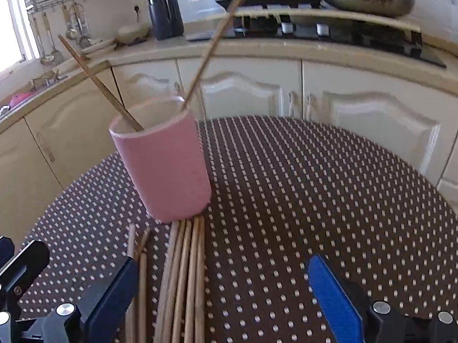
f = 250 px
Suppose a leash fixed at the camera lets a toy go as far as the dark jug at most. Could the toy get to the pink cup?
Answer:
yes
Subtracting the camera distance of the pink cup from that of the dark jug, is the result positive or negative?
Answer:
positive
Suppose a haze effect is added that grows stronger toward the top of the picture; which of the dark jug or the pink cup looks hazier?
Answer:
the dark jug
